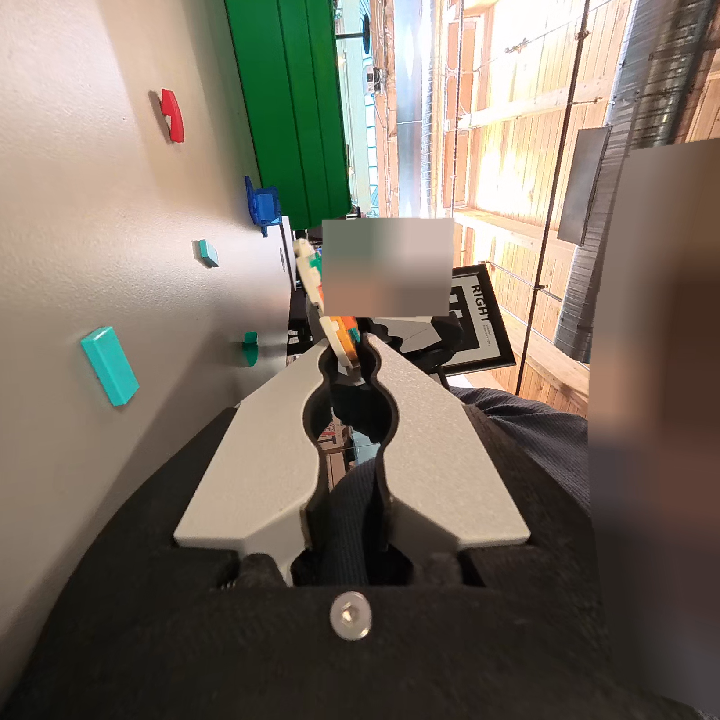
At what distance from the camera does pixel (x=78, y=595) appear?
Maybe 5.3cm.
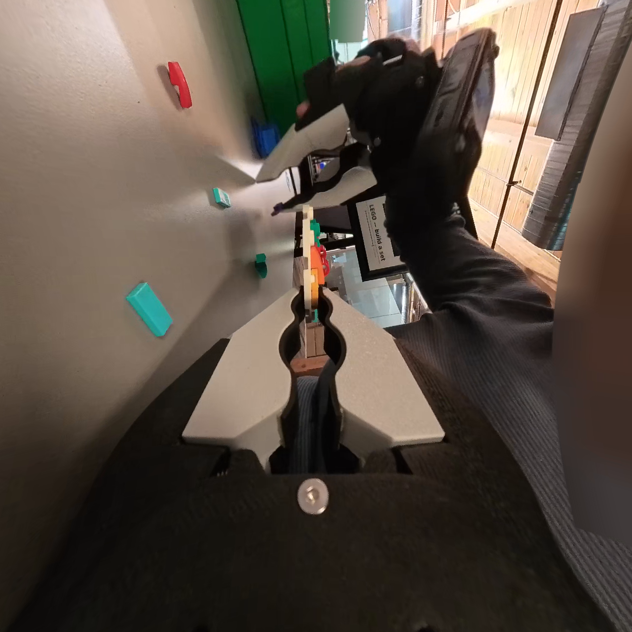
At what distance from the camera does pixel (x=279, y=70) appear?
Maybe 34.3cm.
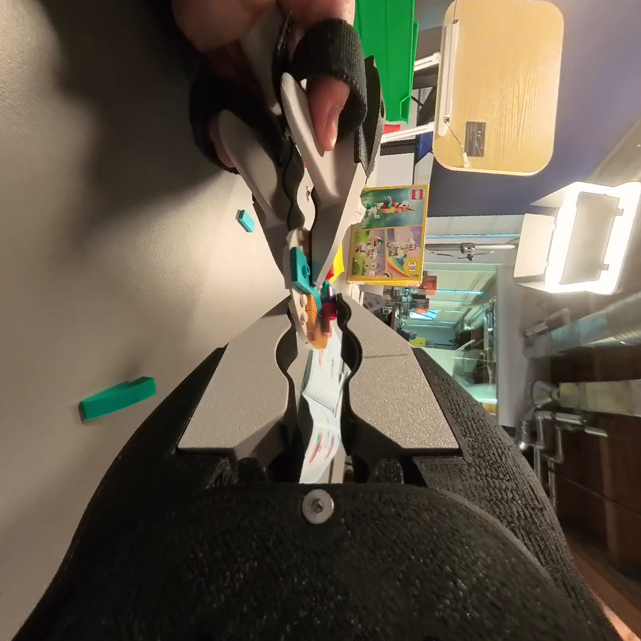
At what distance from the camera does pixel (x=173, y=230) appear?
Maybe 13.8cm.
